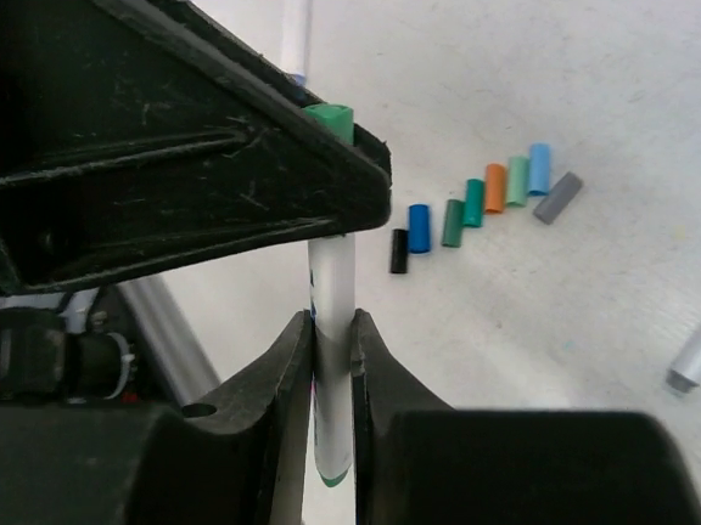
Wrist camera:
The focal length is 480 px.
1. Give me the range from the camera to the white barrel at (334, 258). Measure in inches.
The depth is 4.9in.
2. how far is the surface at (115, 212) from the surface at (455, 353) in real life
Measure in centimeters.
Looks like 23.7cm.
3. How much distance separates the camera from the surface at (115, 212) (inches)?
Approximately 4.2in.
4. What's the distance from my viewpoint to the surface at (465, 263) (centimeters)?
Close to 30.7cm.
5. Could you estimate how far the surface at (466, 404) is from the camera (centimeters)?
About 28.9cm.
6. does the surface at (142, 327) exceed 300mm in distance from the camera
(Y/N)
Y
